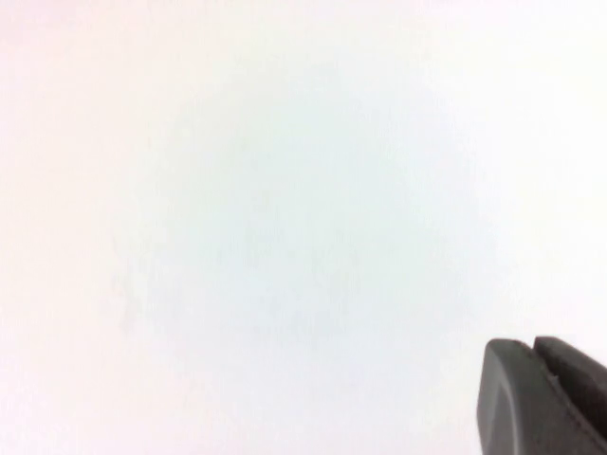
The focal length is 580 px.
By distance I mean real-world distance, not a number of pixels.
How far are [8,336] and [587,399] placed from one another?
1.305 ft

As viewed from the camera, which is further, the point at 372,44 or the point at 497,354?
the point at 372,44

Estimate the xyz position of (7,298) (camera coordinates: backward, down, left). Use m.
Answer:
(-0.399, 0.044, 0.205)

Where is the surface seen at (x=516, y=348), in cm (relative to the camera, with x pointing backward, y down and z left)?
(-10.7, 2.1, -3.9)

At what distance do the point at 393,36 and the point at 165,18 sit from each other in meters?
0.156

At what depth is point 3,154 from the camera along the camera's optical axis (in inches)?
15.77

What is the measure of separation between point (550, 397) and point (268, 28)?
35.4 centimetres

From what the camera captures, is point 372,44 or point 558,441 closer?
point 558,441

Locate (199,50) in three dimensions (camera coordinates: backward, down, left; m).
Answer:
(-0.398, -0.126, 0.072)

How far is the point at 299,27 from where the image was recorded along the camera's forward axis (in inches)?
15.54

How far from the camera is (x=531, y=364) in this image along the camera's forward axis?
9.9 centimetres

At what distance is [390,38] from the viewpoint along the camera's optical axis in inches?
15.44

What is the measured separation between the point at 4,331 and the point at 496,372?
38.2 cm

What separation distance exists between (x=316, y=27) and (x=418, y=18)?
0.069 meters

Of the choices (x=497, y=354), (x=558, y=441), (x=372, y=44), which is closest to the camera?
(x=558, y=441)

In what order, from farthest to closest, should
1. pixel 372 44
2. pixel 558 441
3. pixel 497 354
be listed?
pixel 372 44 → pixel 497 354 → pixel 558 441

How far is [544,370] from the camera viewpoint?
98 millimetres

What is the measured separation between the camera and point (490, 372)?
111mm

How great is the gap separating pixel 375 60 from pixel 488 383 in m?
0.317

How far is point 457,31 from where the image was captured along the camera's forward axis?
39.0cm

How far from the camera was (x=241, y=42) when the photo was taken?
1.300 feet

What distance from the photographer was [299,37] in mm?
395
